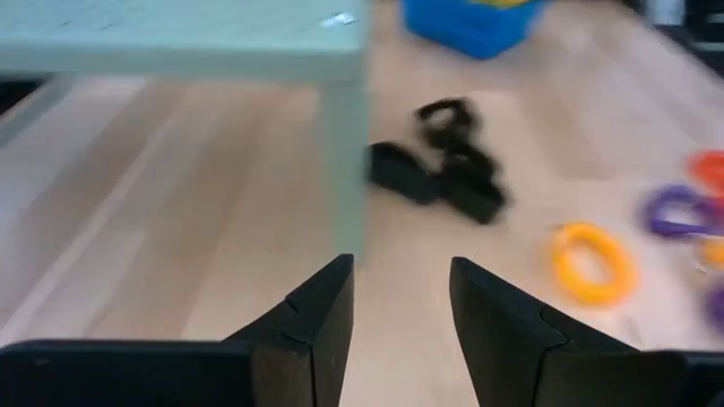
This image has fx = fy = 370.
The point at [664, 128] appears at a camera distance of 0.37 m.
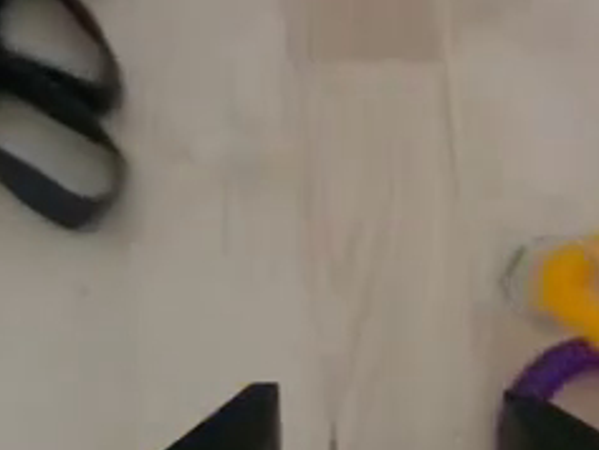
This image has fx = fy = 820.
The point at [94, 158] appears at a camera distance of 0.24 m.
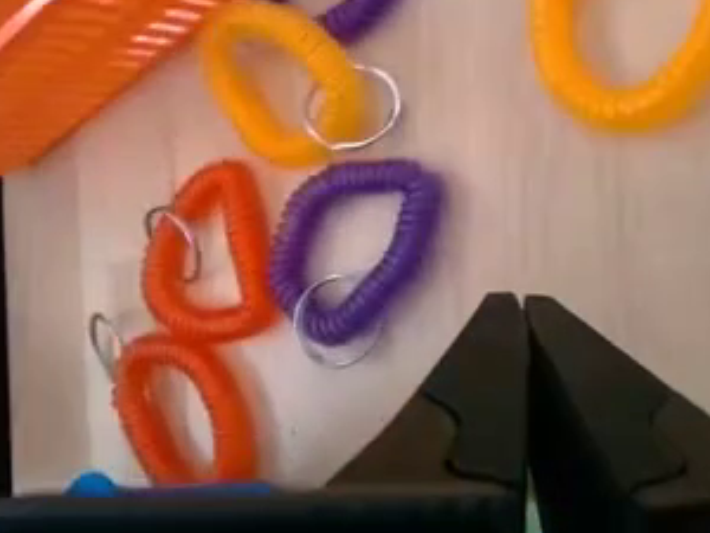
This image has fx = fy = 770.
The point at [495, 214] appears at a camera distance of 0.18 m.
